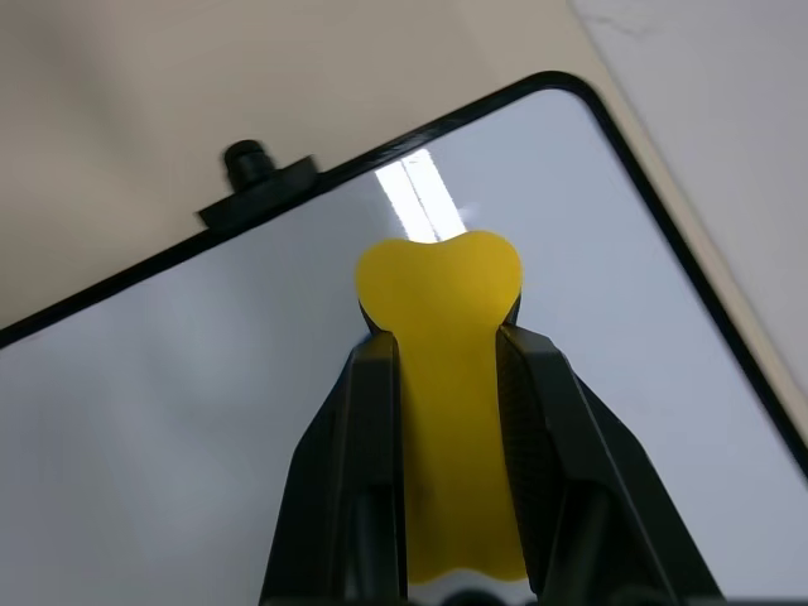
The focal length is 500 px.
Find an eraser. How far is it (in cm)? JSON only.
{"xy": [442, 380], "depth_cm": 9.3}
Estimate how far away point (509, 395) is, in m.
0.084
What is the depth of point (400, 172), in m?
0.119
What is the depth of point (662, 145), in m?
0.131
